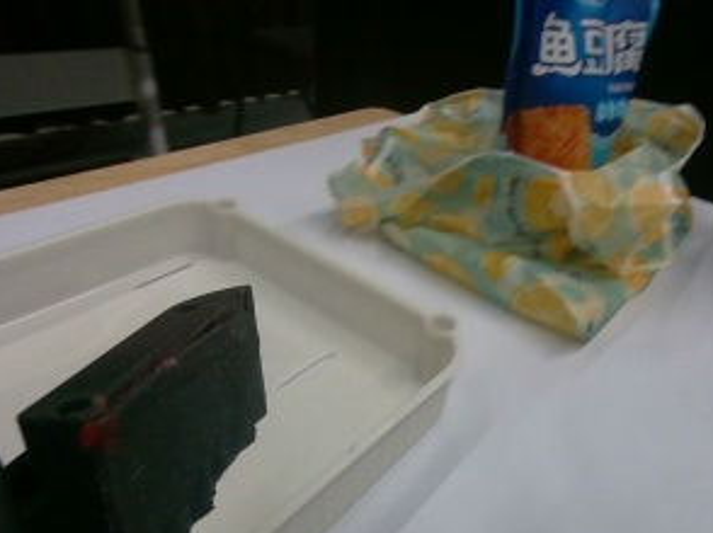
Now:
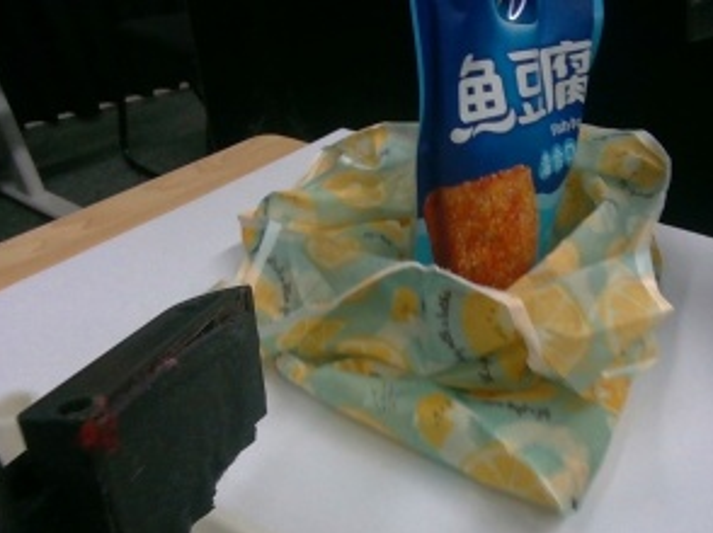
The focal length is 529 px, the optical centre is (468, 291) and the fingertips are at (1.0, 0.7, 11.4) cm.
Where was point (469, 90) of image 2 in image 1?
[549, 39]
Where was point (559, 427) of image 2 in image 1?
[586, 283]
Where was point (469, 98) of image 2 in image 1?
[548, 45]
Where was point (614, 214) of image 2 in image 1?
[651, 157]
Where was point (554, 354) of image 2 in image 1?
[588, 219]
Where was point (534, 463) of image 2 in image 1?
[564, 294]
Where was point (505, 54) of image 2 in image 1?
[579, 19]
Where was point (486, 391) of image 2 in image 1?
[535, 257]
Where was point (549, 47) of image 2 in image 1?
[613, 24]
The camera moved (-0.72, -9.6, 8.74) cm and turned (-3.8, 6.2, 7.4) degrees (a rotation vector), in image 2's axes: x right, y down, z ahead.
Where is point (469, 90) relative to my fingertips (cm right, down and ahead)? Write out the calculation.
Same point in image 1: (549, 39)
Lens distortion: small
Without the rotation = (549, 39) rotated by (3.8, -6.2, -7.4) degrees = (457, -8)
Shift in y = -8 - 90 = -98 px
Pixels from centre = -8 - 291 = -299 px
Depth = (focal length * move down - pixels from centre * move ahead) / shift = (529 * (-9.6) - (-299) * 8.74) / (-98) = (-5078.4 - (-2613.26)) / (-98) = -2465.14 / (-98) = 25.2 cm
Right of the camera = (x - centre x) * depth / focal length = (469 - 468) * 25.2 / 529 = 0.0 cm
Down from the camera = (y - centre y) * depth / focal length = (90 - 291) * 25.2 / 529 = -9.6 cm
From the fingertips = (right, down, depth) - fingertips = (0.0, -9.6, 25.2) - (1.0, 0.7, 11.4) = (-1.0, -10.3, 13.8) cm
Is that point where the fingertips would close? no
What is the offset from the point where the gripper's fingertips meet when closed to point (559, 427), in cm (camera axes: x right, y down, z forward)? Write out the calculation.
Same point in image 1: (586, 283)
Lens distortion: small
Without the rotation = (586, 283) rotated by (3.8, -6.2, -7.4) degrees = (523, 237)
Shift in y = 237 - 427 = -190 px
Pixels from centre = 237 - 291 = -54 px
Depth = (focal length * move down - pixels from centre * move ahead) / shift = (529 * (-9.6) - (-54) * 8.74) / (-190) = (-5078.4 - (-471.96)) / (-190) = -4606.44 / (-190) = 24.2 cm
Right of the camera = (x - centre x) * depth / focal length = (559 - 468) * 24.2 / 529 = 4.2 cm
Down from the camera = (y - centre y) * depth / focal length = (427 - 291) * 24.2 / 529 = 6.2 cm
From the fingertips = (right, down, depth) - fingertips = (4.2, 6.2, 24.2) - (1.0, 0.7, 11.4) = (3.2, 5.5, 12.8) cm
Is that point where the fingertips would close? no
